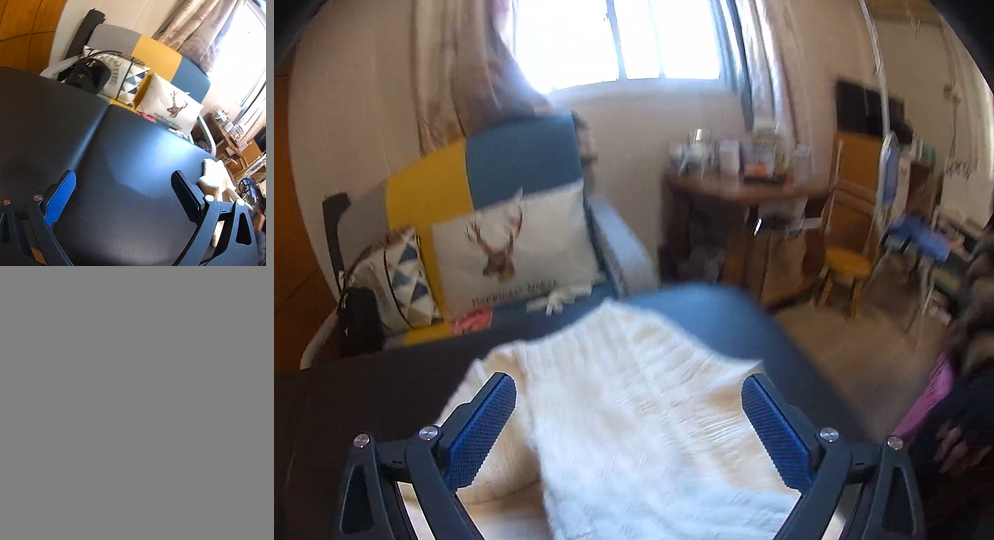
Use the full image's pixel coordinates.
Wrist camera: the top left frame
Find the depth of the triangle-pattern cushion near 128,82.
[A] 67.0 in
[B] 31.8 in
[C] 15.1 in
[B]
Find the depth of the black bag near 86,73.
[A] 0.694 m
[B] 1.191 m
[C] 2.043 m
[A]
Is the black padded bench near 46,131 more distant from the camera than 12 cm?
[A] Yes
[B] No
[A]
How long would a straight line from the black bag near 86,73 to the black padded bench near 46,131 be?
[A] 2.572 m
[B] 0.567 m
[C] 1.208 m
[B]
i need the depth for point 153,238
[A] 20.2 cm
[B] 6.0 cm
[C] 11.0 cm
[A]
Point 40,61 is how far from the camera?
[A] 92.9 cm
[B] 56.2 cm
[A]
